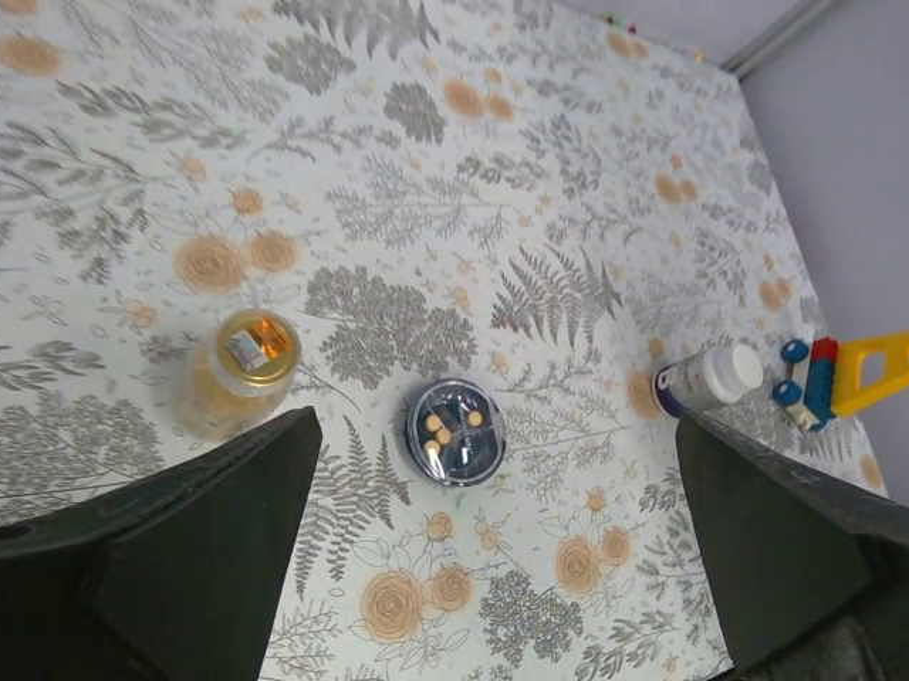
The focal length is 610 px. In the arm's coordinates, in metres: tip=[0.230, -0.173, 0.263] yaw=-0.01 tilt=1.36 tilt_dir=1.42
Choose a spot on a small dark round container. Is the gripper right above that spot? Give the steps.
Small dark round container: at (453, 419)
Spot straight below the gripper: (258, 542)
Offset right in the picture ≈ 0.109 m
Offset up in the picture ≈ 0.087 m
Picture right, in the arm's axes = (cos(yaw), sin(yaw)) = (cos(-0.01), sin(-0.01)) = (1.000, -0.010)
Picture up, in the arm's axes = (-sin(yaw), cos(yaw)) = (0.010, 1.000)
Move = offset right × picture right + offset up × picture up = 0.109 × (1.000, -0.010) + 0.087 × (0.010, 1.000) = (0.110, 0.086) m
New position = tip + move = (0.230, -0.173) + (0.110, 0.086) = (0.340, -0.087) m
Length of the move = √(0.110² + 0.086²) = 0.140 m
Lined up (within 0.02 m)? 0.140 ≥ 0.02, so no
